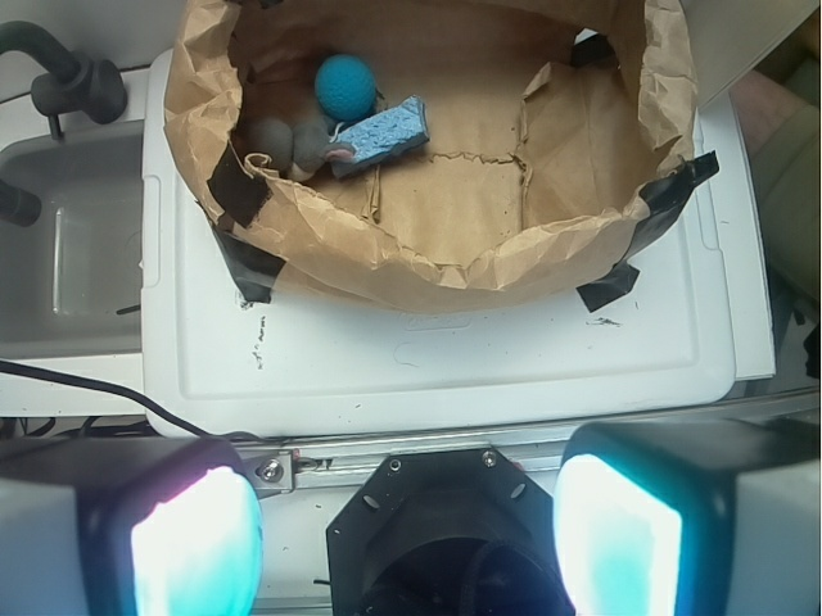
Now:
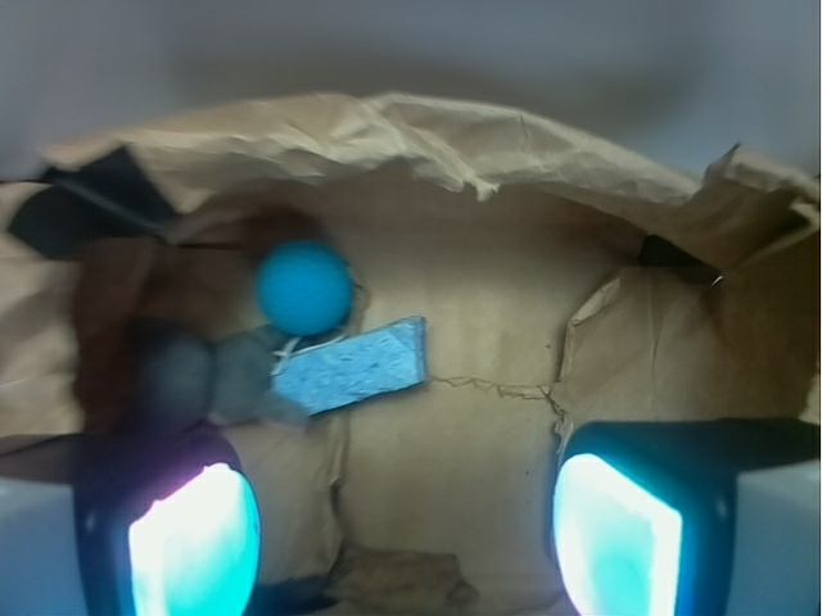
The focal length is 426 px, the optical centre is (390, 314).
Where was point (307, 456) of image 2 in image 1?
[354, 205]
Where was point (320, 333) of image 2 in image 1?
[357, 118]
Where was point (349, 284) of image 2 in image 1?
[374, 81]
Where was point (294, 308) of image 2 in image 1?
[341, 91]
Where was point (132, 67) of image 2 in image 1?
out of view
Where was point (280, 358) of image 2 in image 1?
[333, 134]
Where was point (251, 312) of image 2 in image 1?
[308, 119]
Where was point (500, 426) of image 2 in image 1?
[483, 182]
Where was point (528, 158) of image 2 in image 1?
out of view
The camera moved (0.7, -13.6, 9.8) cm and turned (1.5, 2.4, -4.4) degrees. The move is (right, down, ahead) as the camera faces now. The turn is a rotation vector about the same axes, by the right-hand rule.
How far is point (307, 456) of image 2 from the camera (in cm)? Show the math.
Match in image 1: (354, 205)
Lens distortion: small
Without the rotation = (354, 205) rotated by (-1.5, -2.4, 4.4) degrees = (344, 213)
Parallax in y = 213 - 456 = -243 px
Pixels from centre = 213 - 314 = -101 px
Depth = (focal length · move down - pixels from centre · move ahead) / parallax = (426 · (-13.6) - (-101) · 9.8) / (-243) = (-5793.6 - (-989.8)) / (-243) = -4803.8 / (-243) = 19.8 cm
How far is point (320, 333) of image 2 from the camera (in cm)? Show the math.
Match in image 1: (357, 118)
Lens distortion: small
Without the rotation = (357, 118) rotated by (-1.5, -2.4, 4.4) degrees = (354, 128)
Parallax in y = 128 - 333 = -205 px
Pixels from centre = 128 - 314 = -186 px
Depth = (focal length · move down - pixels from centre · move ahead) / parallax = (426 · (-13.6) - (-186) · 9.8) / (-205) = (-5793.6 - (-1822.8)) / (-205) = -3970.8 / (-205) = 19.4 cm
